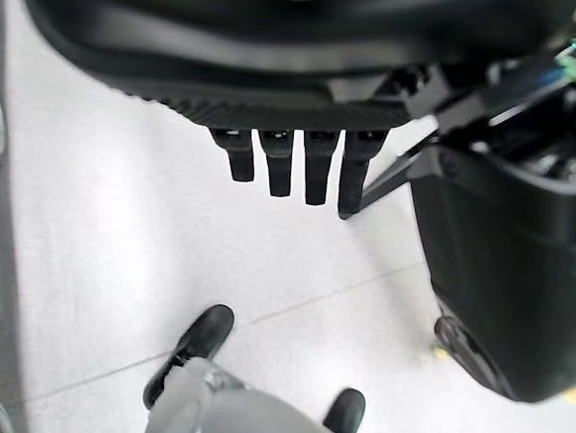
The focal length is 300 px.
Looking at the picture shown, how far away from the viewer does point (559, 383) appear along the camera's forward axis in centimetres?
6.0

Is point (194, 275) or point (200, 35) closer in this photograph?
point (200, 35)

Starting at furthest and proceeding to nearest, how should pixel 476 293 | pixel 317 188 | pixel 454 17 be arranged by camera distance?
pixel 317 188
pixel 476 293
pixel 454 17

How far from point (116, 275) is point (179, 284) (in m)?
0.103

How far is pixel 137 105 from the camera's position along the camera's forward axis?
0.622 metres

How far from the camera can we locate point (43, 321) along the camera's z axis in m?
0.465

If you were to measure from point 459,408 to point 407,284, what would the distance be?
0.912 ft

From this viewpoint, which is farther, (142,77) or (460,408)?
(460,408)

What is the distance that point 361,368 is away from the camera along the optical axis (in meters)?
0.592

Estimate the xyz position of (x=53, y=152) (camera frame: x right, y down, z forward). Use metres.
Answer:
(-0.417, -0.114, 0.548)

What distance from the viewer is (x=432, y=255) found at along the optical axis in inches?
2.76

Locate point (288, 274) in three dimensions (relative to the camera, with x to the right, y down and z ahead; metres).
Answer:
(0.001, 0.119, 0.609)

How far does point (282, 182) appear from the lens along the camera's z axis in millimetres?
169

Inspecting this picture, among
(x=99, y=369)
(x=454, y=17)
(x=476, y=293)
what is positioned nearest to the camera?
(x=454, y=17)

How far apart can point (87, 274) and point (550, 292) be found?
59.4 centimetres

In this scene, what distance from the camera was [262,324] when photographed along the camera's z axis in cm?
56.2

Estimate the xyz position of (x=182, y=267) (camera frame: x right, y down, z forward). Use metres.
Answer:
(-0.192, 0.092, 0.549)

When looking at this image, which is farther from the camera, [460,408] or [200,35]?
[460,408]

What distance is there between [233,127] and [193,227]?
52.1 cm

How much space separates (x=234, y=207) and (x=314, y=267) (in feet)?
0.684

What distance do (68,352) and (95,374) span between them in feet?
0.172

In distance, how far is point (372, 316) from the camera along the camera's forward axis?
0.639 metres

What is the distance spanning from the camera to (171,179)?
593 mm
